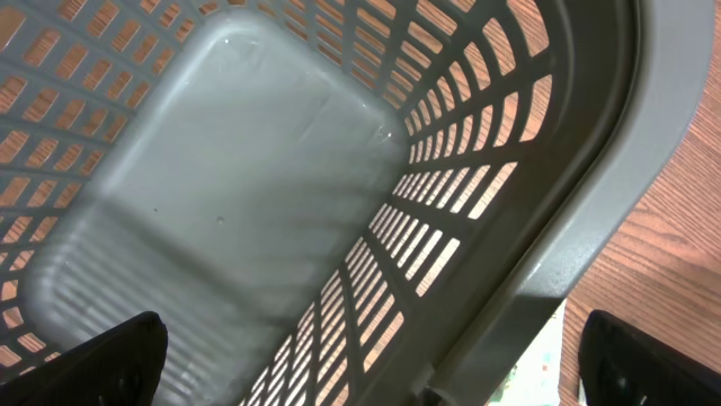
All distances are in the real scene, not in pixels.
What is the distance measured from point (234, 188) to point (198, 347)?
0.155m

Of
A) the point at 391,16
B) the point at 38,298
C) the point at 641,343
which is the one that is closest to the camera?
the point at 641,343

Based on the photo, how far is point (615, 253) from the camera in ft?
1.257

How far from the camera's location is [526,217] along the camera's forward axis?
107 millimetres

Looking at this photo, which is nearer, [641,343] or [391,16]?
[641,343]

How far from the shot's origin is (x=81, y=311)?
1.121 feet

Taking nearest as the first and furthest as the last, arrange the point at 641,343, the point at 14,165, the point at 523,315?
1. the point at 641,343
2. the point at 523,315
3. the point at 14,165

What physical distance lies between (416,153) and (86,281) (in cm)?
33.0

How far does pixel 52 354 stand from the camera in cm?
32.7

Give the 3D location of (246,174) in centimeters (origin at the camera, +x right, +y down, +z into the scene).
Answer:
(-10.9, -2.8, 34.5)

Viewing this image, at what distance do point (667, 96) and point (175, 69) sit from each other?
0.362 metres

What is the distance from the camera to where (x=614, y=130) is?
10.0 centimetres

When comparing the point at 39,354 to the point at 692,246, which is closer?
the point at 39,354

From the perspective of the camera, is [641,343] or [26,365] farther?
[26,365]

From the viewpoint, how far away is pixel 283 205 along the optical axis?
347mm

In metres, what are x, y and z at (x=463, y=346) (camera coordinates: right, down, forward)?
(0.028, 0.039, 0.101)

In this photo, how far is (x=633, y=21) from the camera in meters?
0.097

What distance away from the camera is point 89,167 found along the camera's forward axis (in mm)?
324

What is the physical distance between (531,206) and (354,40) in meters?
0.208

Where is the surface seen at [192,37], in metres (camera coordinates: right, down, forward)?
(-0.156, -0.152, 0.332)

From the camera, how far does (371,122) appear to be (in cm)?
34.7

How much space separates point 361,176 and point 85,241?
267mm

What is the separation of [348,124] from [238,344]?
234 mm
